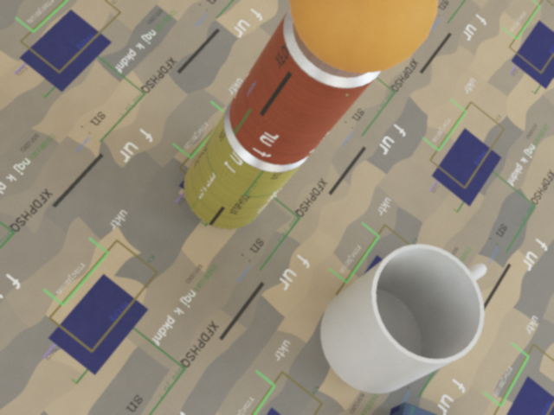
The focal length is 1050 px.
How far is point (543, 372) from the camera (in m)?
0.863
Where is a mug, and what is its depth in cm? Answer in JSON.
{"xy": [411, 312], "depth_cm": 83.9}
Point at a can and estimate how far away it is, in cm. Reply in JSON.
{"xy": [291, 99], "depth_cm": 63.1}
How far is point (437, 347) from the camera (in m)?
0.800
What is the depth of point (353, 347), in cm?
76.1
